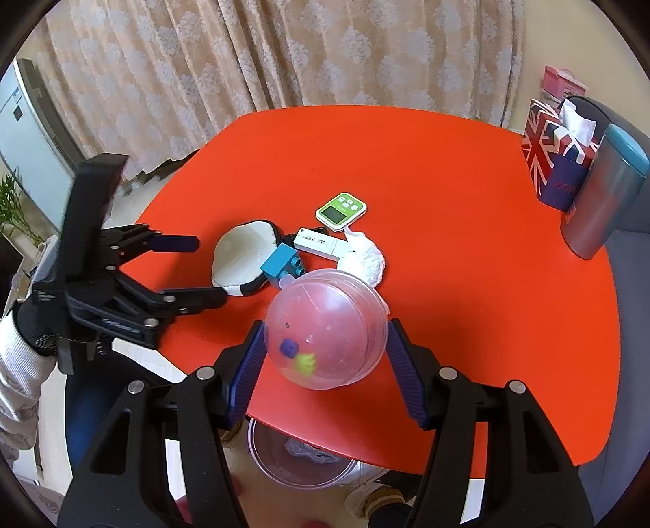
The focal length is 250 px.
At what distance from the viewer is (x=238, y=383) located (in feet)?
0.235

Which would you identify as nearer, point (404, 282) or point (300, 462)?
point (404, 282)

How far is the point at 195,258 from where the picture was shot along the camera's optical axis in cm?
27.7

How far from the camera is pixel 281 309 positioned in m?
0.109

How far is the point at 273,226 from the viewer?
0.262 meters

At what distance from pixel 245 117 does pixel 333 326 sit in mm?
599

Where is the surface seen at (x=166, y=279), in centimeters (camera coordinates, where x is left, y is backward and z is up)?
(19.8, -26.8, -2.1)

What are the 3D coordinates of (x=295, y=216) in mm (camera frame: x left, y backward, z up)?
(34, -283, 54)

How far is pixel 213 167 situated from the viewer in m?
0.396

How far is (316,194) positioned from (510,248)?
0.767ft

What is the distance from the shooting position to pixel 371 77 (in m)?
0.875

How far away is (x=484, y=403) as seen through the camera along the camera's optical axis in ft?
0.197

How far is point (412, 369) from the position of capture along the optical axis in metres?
0.077

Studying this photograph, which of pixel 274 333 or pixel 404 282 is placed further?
pixel 404 282

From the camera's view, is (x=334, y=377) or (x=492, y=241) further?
(x=492, y=241)

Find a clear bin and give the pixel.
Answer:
(301, 459)

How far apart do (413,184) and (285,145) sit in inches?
8.88

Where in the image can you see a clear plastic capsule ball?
(325, 329)

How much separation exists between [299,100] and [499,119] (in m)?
1.020
